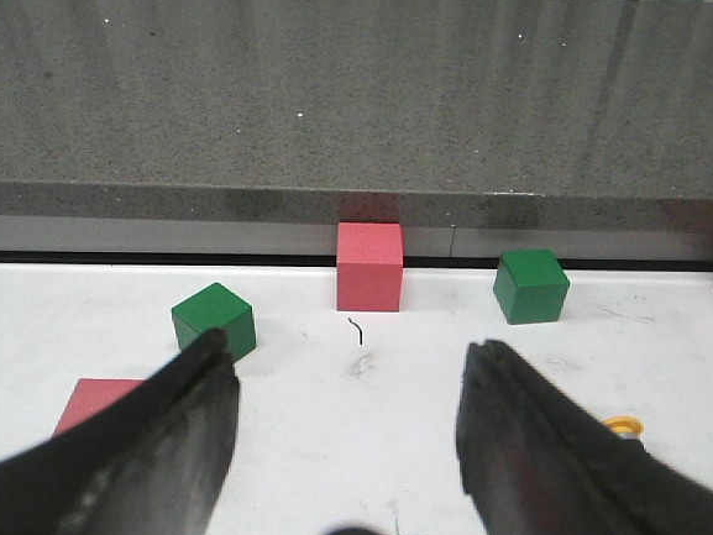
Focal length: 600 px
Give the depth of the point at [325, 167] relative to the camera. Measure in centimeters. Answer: 59.2 cm
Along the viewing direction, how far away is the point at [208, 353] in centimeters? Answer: 10.3 cm
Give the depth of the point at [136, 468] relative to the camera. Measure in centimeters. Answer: 7.6 cm
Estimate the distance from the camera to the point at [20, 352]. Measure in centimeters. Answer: 52.8 cm
